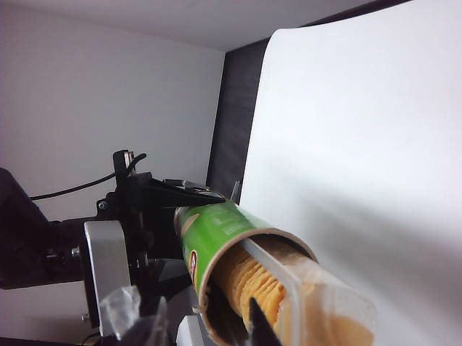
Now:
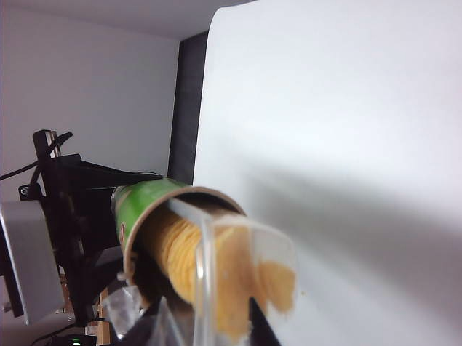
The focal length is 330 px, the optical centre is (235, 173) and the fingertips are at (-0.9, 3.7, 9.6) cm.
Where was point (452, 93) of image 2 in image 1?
out of view
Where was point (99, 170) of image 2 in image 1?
[169, 190]
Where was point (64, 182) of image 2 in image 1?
[138, 201]
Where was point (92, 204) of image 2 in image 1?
[158, 220]
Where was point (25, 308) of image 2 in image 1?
[101, 320]
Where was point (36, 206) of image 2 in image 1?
[117, 228]
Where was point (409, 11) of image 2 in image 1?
out of view
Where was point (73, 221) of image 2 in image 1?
[142, 236]
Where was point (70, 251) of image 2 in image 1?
[137, 264]
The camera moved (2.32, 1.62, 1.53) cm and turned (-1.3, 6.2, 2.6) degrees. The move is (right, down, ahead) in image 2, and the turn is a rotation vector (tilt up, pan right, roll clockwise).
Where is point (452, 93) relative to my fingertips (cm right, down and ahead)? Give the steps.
Match in image 1: out of view, so can't triangulate
Depth ≈ 18.1 cm
Right of the camera = (x − centre x) × depth ÷ focal length = (452 − 235) × 18.1 ÷ 330 = 11.9 cm
Down from the camera = (y − centre y) × depth ÷ focal length = (93 − 173) × 18.1 ÷ 330 = -4.4 cm
From the fingertips = (right, down, depth) − fingertips = (11.9, -4.4, 18.1) − (-0.9, 3.7, 9.6) = (12.8, -8.1, 8.5) cm
Between the fingers? no
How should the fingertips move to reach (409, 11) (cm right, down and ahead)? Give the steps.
Match in image 1: out of view, so can't triangulate
Depth ≈ 20.8 cm
Right of the camera = (x − centre x) × depth ÷ focal length = (409 − 235) × 20.8 ÷ 330 = 11.0 cm
Down from the camera = (y − centre y) × depth ÷ focal length = (11 − 173) × 20.8 ÷ 330 = -10.2 cm
From the fingertips = (right, down, depth) − fingertips = (11.0, -10.2, 20.8) − (-0.9, 3.7, 9.6) = (11.9, -13.9, 11.2) cm
Between the fingers? no
